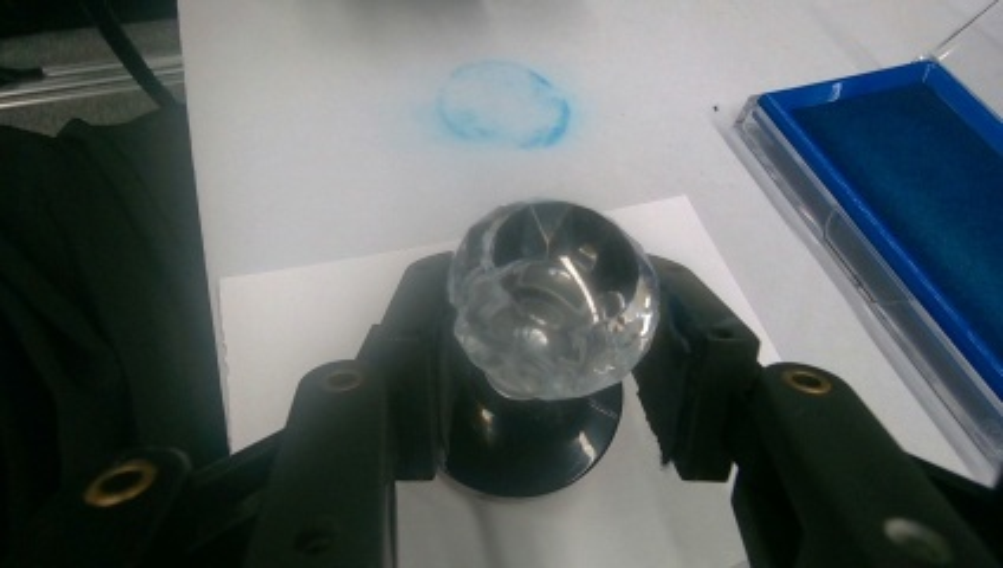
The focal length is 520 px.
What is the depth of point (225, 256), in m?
0.148
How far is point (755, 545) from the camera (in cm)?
6.6
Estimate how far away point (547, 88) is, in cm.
19.6
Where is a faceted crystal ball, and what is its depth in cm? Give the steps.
Pixel: (552, 273)
Edges: (450, 300), (656, 300)
Size in pixels = 656 − 450 = 206 px
Real size ≈ 3.4 cm
Depth = focal length × real size ÷ size in pixels = 520 × 3.4 ÷ 206 = 8.6 cm
